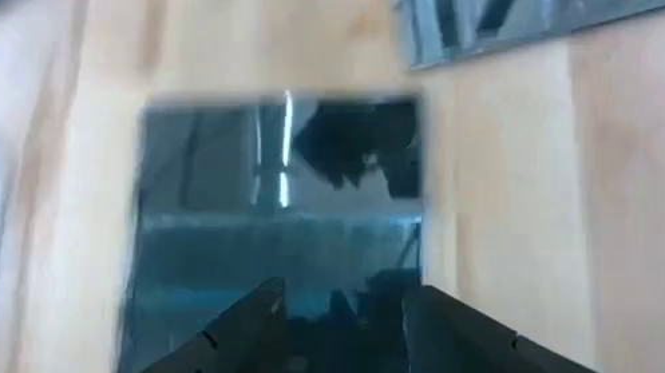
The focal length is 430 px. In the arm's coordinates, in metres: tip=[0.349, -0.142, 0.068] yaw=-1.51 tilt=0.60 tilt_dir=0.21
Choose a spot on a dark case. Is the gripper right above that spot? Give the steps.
Dark case: at (276, 218)
Going straight down, the gripper lands at: (350, 309)
Error right in the picture: about -0.031 m
Error up in the picture: about 0.038 m
Picture right, in the arm's axes = (cos(yaw), sin(yaw)) = (cos(-1.51), sin(-1.51)) = (0.061, -0.998)
Picture up, in the arm's axes = (-sin(yaw), cos(yaw)) = (0.998, 0.061)
Move = error right * picture right + error up * picture up = -0.031 * (0.061, -0.998) + 0.038 * (0.998, 0.061) = (0.036, 0.033) m
New position = tip + move = (0.349, -0.142) + (0.036, 0.033) = (0.385, -0.109) m
Length of the move = sqrt(0.036^2 + 0.033^2) = 0.049 m
Lined up (within 0.02 m)? 0.049 >= 0.02, so no
